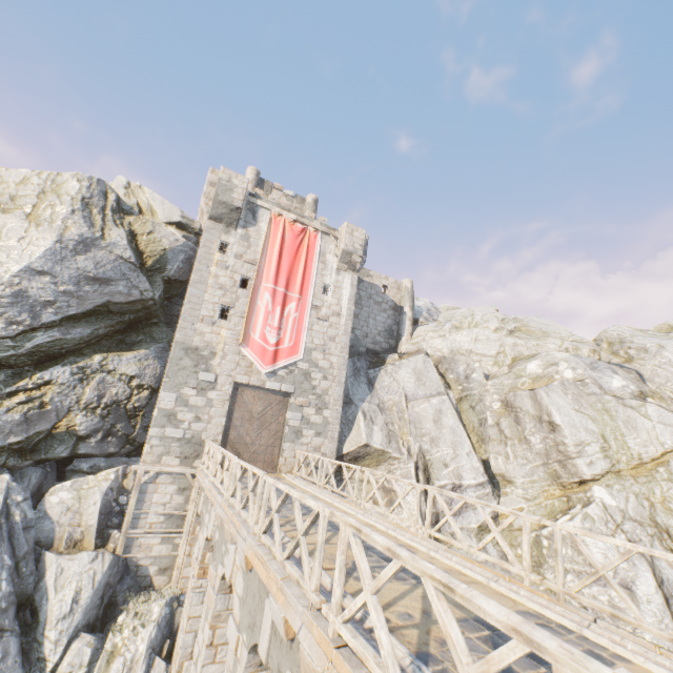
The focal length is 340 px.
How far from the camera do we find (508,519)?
658 centimetres

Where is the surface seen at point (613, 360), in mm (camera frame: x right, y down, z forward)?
(17575, 1501, 21344)

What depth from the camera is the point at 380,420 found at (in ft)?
65.2

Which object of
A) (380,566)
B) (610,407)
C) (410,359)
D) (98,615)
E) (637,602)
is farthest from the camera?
(410,359)

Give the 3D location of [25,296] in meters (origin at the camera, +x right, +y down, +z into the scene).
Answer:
(-11.94, -1.56, 12.93)

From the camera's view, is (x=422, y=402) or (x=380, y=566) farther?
(x=422, y=402)

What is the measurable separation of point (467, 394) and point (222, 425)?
15234mm

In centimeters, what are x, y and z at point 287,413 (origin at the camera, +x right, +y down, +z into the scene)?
(-250, 395, 1719)

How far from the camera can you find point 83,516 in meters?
13.0

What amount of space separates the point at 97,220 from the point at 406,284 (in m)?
19.8

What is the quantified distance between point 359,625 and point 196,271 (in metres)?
15.6

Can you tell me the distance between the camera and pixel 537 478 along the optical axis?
57.0 ft

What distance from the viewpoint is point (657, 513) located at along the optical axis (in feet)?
47.2

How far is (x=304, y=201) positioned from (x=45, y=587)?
25280 mm

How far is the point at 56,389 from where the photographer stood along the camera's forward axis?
44.1 feet

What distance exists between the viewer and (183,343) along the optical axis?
15.5 metres

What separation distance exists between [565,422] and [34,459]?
24253 millimetres

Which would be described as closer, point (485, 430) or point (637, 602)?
point (637, 602)

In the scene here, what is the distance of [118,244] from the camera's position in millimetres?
15711

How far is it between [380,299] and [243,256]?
36.8 feet

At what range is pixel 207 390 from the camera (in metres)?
15.6

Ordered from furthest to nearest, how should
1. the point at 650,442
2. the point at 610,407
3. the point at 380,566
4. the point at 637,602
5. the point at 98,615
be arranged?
the point at 610,407
the point at 650,442
the point at 637,602
the point at 98,615
the point at 380,566

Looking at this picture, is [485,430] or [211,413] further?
[485,430]
